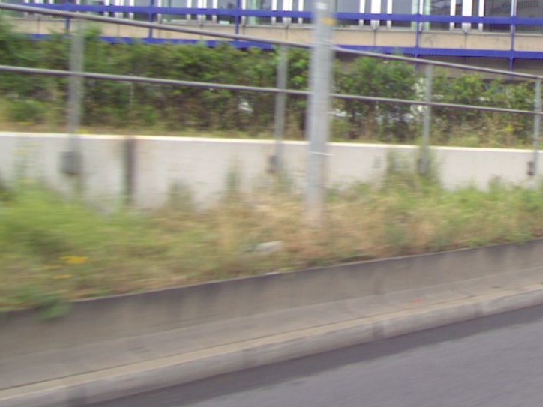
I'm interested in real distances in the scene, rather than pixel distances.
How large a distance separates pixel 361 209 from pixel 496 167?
9.45 ft

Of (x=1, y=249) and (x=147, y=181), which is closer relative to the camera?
(x=1, y=249)

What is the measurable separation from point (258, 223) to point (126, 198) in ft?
4.04

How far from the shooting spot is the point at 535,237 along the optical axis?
7022 mm

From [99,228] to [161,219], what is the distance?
562 millimetres

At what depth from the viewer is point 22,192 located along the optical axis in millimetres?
5804

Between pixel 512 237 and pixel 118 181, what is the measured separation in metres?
3.67

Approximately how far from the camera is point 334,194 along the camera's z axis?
25.2ft

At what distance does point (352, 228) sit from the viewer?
256 inches

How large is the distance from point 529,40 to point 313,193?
22670mm

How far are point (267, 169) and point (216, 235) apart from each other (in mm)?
1772

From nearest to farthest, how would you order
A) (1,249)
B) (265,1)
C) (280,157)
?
1. (1,249)
2. (280,157)
3. (265,1)

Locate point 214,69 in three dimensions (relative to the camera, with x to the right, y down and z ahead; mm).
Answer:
(-940, -2180, 12825)

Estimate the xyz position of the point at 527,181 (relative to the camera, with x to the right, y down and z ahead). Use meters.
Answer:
(3.45, -0.25, 9.67)

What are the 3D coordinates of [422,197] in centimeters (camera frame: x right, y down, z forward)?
(149, -5, 725)

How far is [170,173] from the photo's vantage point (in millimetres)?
7318

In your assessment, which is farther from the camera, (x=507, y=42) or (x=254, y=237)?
(x=507, y=42)

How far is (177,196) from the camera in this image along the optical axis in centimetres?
726

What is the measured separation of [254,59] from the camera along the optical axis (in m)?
13.1

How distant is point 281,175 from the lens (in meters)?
7.71

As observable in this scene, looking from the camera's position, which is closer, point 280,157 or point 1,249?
point 1,249

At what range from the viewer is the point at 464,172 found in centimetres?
917

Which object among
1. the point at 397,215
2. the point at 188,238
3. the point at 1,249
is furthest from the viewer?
the point at 397,215
